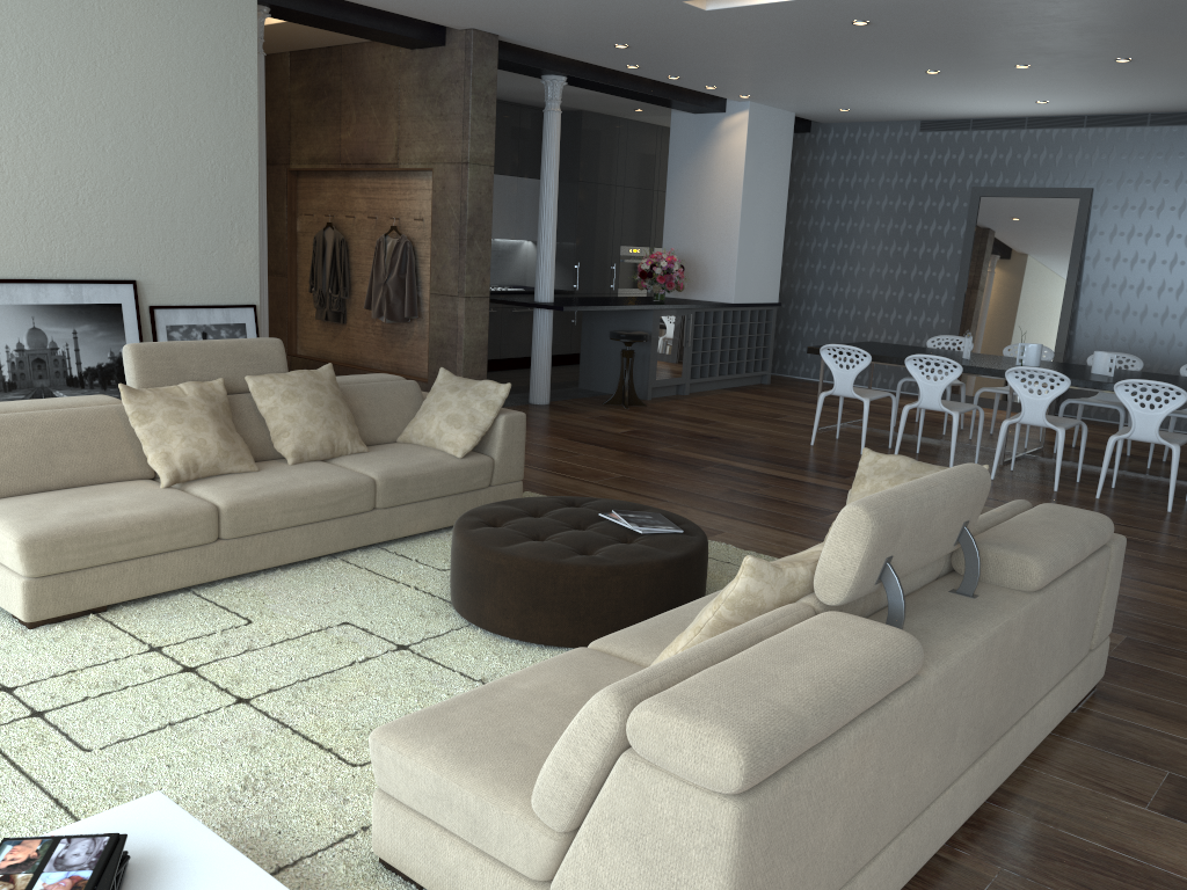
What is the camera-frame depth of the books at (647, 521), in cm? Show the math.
Edge pixels: (612, 512), (683, 533)
Real span across the view ≈ 30.9 cm
Span in pixels = sqrt((683 - 612)^2 + (533 - 512)^2) = 74 px
Focal length ≈ 1030 px
Distance from the camera = focal length * real span / span in pixels = 1030 * 30.9 / 74 = 430.1 cm
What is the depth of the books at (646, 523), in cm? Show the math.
Edge pixels: (599, 514), (683, 533)
Real span across the view ≈ 35.8 cm
Span in pixels = sqrt((683 - 599)^2 + (533 - 514)^2) = 86 px
Distance from the camera = focal length * real span / span in pixels = 1030 * 35.8 / 86 = 428.8 cm
